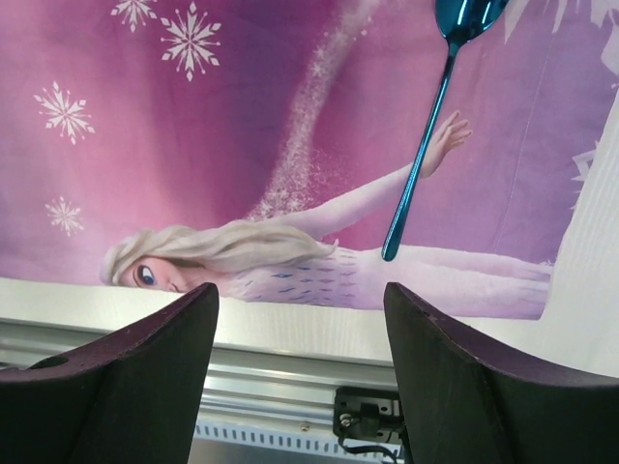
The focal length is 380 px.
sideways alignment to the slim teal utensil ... right by 9.0 cm
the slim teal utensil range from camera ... 20.9 cm
